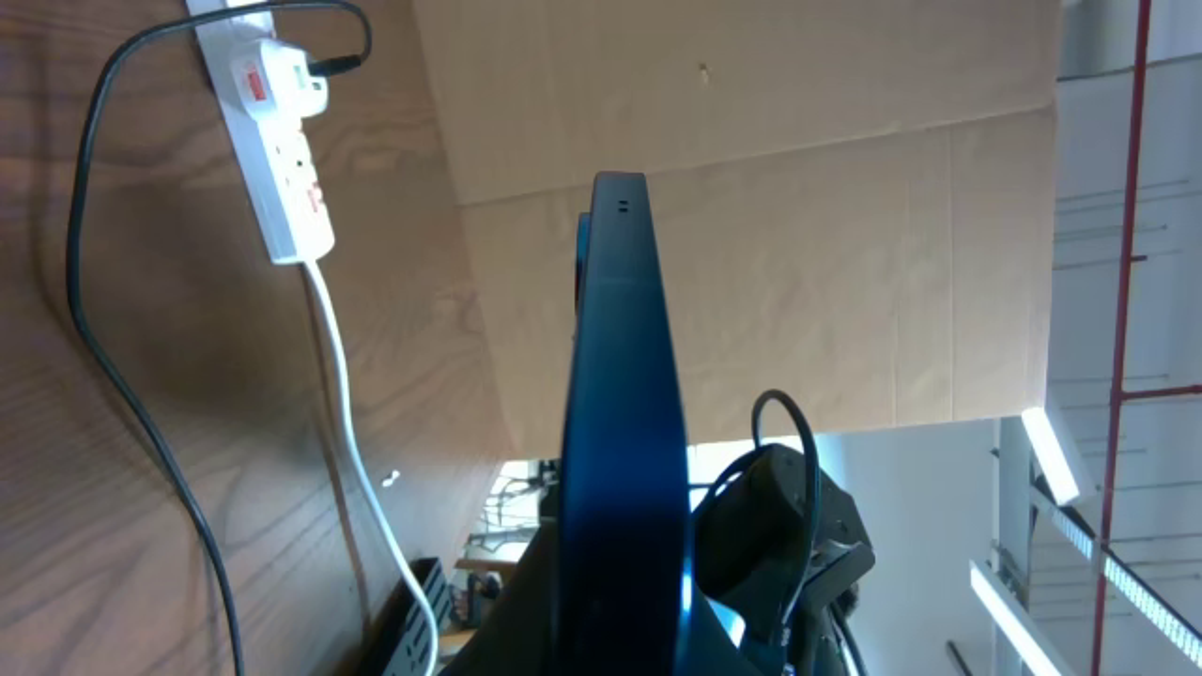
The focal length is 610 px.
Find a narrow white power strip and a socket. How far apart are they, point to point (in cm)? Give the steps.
Narrow white power strip: at (269, 91), depth ≈ 39.9 cm
Socket: at (273, 153), depth ≈ 43.1 cm
Difference in the image plane ≈ 3.5 cm
Depth difference = 43.1 - 39.9 = 3.2 cm
Straight-line distance = sqrt(difference in the image plane^2 + depth difference^2) = sqrt(3.5^2 + 3.2^2) = 4.7 cm
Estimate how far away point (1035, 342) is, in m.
0.819
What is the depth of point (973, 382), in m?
0.846
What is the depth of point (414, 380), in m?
0.666
